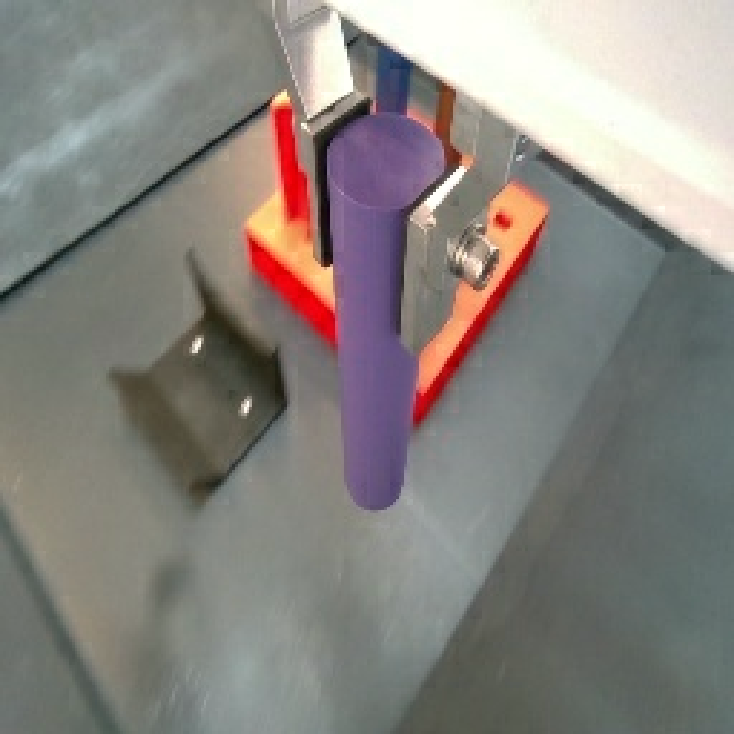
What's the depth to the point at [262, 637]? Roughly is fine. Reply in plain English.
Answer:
The point at [262, 637] lies at roughly 35 cm from the camera.
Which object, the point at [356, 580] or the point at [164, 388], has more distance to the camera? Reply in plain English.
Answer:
Between the point at [356, 580] and the point at [164, 388], the more distant from the lens is the point at [164, 388].
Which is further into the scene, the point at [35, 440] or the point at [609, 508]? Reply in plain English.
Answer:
Measured from the camera, the farther of the point at [35, 440] and the point at [609, 508] is the point at [35, 440].
